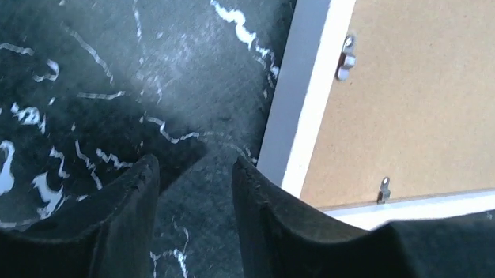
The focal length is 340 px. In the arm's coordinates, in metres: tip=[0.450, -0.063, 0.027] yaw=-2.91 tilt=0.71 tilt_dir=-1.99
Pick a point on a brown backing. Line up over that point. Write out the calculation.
Brown backing: pixel (432, 123)
Spot straight below the gripper: (184, 152)
Offset right in the picture ≈ 0.183 m
Offset up in the picture ≈ -0.012 m, after correcting for the viewing angle (in raw pixels, the point is above the landing spot)
Picture right, in the arm's axes = (cos(yaw), sin(yaw)) = (cos(-2.91), sin(-2.91)) = (-0.973, -0.230)
Picture up, in the arm's axes = (-sin(yaw), cos(yaw)) = (0.230, -0.973)
Move = offset right × picture right + offset up × picture up = 0.183 × (-0.973, -0.230) + (-0.012) × (0.230, -0.973) = (-0.181, -0.030) m
New position = tip + move = (0.450, -0.063) + (-0.181, -0.030) = (0.269, -0.093) m
Distance to move = √((-0.181)² + (-0.030)²) = 0.183 m
Lined up before the move (within 0.02 m)? 0.183 ≥ 0.02, so no
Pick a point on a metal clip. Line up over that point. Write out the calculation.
Metal clip: pixel (385, 193)
Spot straight below the gripper: (184, 152)
Offset right in the picture ≈ 0.147 m
Offset up in the picture ≈ -0.057 m
Picture right, in the arm's axes = (cos(yaw), sin(yaw)) = (cos(-2.91), sin(-2.91)) = (-0.973, -0.230)
Picture up, in the arm's axes = (-sin(yaw), cos(yaw)) = (0.230, -0.973)
Move = offset right × picture right + offset up × picture up = 0.147 × (-0.973, -0.230) + (-0.057) × (0.230, -0.973) = (-0.156, 0.022) m
New position = tip + move = (0.450, -0.063) + (-0.156, 0.022) = (0.294, -0.041) m
Distance to move = √((-0.156)² + 0.022²) = 0.158 m
Lined up before the move (within 0.02 m)? 0.158 ≥ 0.02, so no
